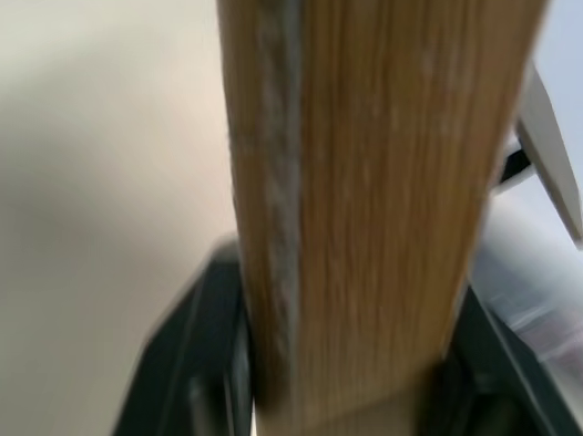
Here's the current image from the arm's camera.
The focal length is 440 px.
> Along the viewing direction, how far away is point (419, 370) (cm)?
The estimated depth of point (419, 370) from the camera is 6.2cm.
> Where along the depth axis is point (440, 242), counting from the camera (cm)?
Along the camera's viewing axis, point (440, 242) is 5.5cm out.
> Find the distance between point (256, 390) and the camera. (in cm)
The z-distance from the camera to point (256, 390) is 6.9cm.
